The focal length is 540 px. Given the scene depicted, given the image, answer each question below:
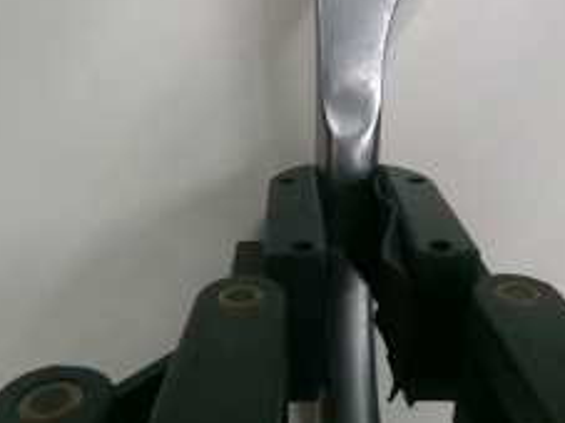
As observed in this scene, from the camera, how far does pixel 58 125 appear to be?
98mm

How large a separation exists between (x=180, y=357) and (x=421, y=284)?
0.035 meters

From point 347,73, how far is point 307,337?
1.88 inches

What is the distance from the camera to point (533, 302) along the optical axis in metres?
0.072

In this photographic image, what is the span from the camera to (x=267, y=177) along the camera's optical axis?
4.37 inches

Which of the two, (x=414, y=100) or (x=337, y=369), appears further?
(x=414, y=100)

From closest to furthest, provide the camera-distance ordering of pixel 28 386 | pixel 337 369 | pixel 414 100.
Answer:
pixel 28 386 → pixel 337 369 → pixel 414 100

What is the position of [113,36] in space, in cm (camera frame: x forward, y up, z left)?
(9.9, 3.1, 3.0)

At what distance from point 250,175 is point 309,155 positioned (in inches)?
0.52

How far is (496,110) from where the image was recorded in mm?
128

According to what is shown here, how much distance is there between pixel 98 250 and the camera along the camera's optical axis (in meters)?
0.103

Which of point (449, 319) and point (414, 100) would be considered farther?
point (414, 100)

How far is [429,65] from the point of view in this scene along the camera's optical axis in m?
0.120

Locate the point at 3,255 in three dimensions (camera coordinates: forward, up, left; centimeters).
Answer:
(9.8, -0.8, 4.9)

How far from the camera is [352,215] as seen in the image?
0.324 ft

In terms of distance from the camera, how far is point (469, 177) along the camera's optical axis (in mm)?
128

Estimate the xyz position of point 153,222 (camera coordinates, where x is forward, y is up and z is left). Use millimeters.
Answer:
(106, -2, 25)

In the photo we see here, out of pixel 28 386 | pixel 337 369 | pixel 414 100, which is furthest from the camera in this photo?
pixel 414 100

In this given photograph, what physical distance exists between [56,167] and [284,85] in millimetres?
46

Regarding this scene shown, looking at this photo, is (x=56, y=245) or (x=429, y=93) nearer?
(x=56, y=245)

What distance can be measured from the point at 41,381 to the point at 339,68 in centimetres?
6.9

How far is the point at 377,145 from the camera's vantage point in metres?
0.101

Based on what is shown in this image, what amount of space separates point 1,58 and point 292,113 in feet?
0.171
